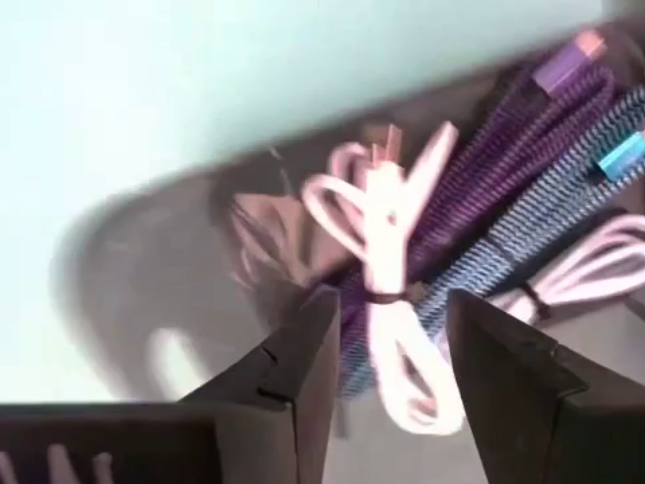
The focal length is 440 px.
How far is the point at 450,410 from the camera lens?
0.162 m

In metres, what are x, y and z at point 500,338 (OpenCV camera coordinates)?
(0.032, 0.017, 0.075)

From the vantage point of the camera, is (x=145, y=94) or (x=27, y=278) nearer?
(x=145, y=94)

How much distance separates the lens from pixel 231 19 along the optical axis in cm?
14.8

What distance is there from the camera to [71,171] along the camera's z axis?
16.4 cm

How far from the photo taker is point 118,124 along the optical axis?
0.158 meters

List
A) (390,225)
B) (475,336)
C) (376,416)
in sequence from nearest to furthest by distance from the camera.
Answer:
1. (475,336)
2. (390,225)
3. (376,416)

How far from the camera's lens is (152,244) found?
0.174 m

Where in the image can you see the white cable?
(384, 256)

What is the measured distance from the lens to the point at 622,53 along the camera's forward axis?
147mm

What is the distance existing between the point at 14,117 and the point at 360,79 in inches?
4.69

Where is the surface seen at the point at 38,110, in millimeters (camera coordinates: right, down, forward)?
(-96, -45, 157)

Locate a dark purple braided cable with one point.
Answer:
(499, 160)

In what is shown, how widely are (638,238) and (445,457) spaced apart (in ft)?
0.441

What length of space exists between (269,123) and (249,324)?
0.083 metres

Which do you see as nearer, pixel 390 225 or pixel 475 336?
pixel 475 336

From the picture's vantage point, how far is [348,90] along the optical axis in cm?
15.5

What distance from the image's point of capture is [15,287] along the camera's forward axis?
0.179 metres

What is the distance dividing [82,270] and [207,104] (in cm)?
8.2
